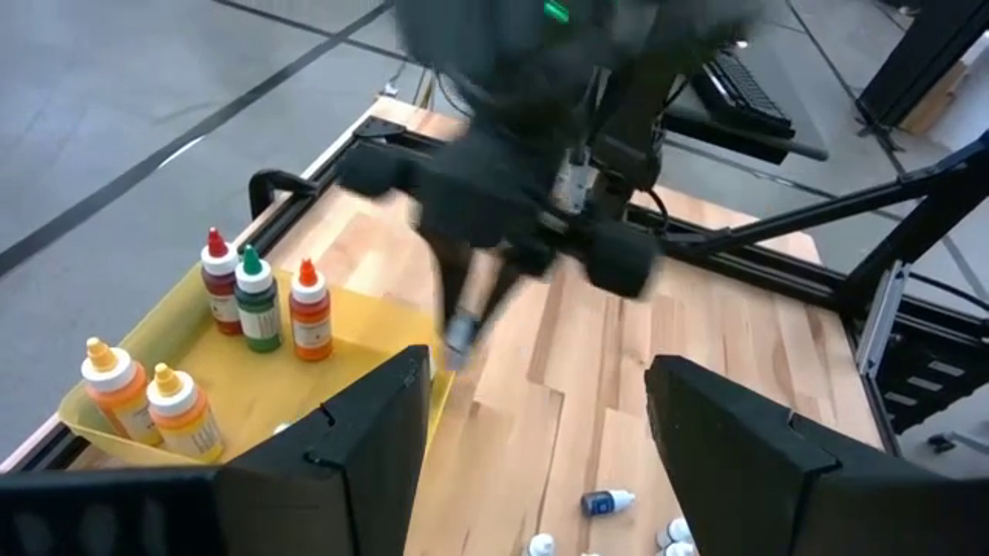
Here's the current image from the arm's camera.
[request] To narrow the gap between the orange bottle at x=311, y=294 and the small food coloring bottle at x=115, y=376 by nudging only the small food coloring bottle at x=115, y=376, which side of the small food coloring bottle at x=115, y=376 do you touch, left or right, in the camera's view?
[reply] Left
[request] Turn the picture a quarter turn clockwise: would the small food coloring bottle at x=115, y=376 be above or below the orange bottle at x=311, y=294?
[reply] Above
